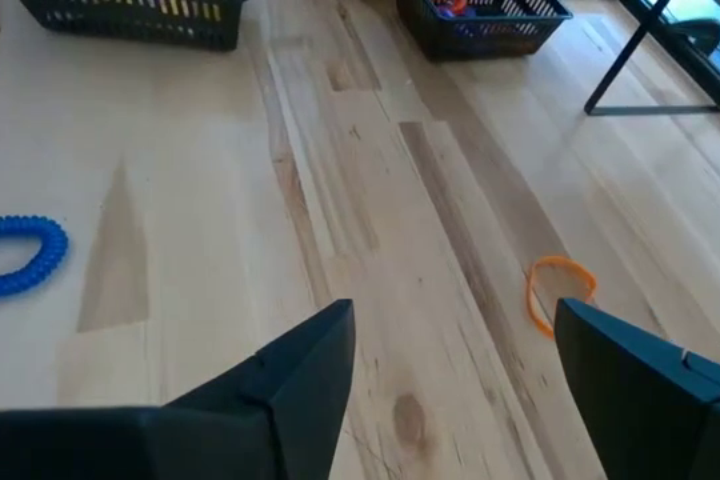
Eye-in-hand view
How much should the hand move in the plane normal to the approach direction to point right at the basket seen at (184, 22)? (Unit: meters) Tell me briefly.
Shift 0.188 m left and 0.095 m up.
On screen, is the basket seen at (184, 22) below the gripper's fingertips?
No.
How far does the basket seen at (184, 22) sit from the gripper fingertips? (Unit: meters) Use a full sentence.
The basket seen at (184, 22) sits 0.332 m from the gripper's fingertips.
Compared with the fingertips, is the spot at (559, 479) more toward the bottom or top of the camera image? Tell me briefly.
The spot at (559, 479) is closer to the bottom edge than the fingertips.
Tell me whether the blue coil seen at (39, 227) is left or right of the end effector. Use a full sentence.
To bring the tool in line with the blue coil seen at (39, 227), nudge it left.
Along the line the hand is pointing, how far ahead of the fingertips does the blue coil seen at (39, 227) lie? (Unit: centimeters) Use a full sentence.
The approach-axis offset between the TCP and the blue coil seen at (39, 227) is 11.9 cm.
